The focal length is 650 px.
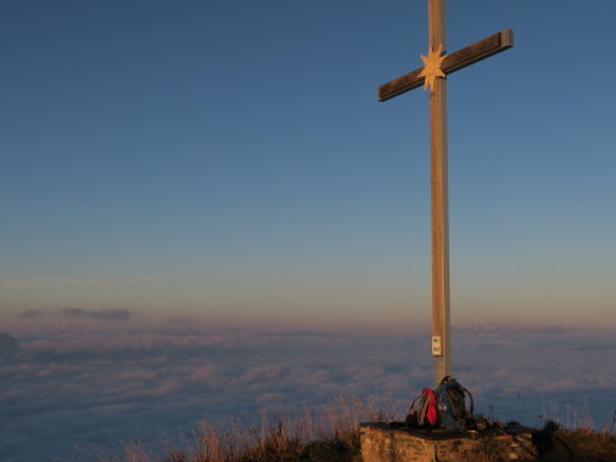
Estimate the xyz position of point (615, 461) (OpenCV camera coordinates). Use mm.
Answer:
(4903, 3674, 10171)

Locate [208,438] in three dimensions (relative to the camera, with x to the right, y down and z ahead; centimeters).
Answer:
(-168, 353, 1088)

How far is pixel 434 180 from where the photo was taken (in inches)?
434

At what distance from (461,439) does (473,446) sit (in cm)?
26

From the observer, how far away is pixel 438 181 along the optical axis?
10964 mm

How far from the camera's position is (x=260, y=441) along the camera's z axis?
11369 mm

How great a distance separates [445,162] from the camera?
11.0 metres

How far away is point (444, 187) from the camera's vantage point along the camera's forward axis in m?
10.9

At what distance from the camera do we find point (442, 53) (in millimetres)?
11201

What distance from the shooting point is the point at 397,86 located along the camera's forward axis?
12.0 metres

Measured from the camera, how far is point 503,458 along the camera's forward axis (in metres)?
9.68

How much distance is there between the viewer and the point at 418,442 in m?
9.17

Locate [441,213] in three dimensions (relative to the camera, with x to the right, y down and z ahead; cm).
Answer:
(224, -30, 1084)
